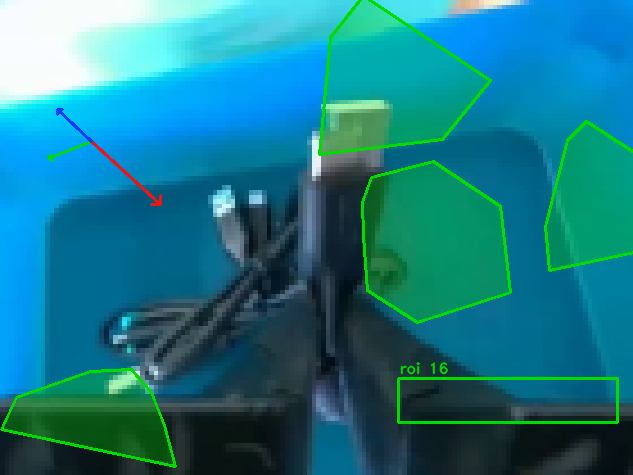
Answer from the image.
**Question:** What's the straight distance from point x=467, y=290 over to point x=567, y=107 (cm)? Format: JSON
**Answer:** {"result_cm": 8.1}

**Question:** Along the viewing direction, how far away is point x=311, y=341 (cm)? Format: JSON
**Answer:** {"result_cm": 7.6}

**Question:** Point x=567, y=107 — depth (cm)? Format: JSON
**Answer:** {"result_cm": 17.0}

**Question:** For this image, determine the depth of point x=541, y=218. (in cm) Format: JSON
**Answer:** {"result_cm": 18.6}

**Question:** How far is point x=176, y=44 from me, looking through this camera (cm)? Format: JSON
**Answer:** {"result_cm": 18.1}

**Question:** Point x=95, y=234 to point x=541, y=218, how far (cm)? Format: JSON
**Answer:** {"result_cm": 19.9}

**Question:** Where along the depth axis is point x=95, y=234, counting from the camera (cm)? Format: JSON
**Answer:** {"result_cm": 19.5}

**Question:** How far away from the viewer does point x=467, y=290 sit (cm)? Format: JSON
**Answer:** {"result_cm": 18.1}

